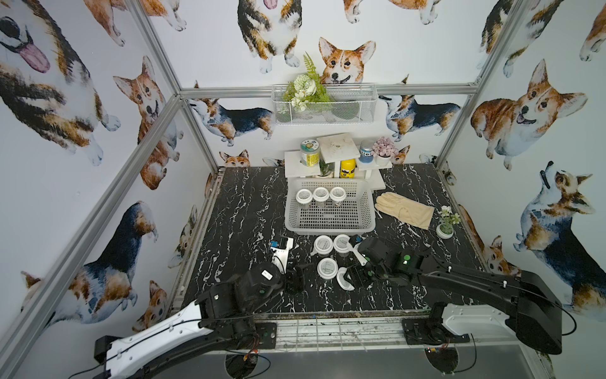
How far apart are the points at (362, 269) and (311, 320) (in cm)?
26.2
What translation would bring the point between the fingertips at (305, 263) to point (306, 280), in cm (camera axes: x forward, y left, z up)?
-6.5, -0.6, -2.4
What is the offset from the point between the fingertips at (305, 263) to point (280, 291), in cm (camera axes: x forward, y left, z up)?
-11.2, 5.7, -3.2
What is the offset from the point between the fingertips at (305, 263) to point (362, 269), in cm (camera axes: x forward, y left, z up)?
1.7, -17.1, -2.4
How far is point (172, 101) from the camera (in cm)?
90.2
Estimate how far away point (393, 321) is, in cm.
78.8
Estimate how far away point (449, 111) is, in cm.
104.6
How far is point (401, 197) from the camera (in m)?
1.10
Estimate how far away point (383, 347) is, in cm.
73.6
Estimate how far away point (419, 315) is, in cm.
80.6
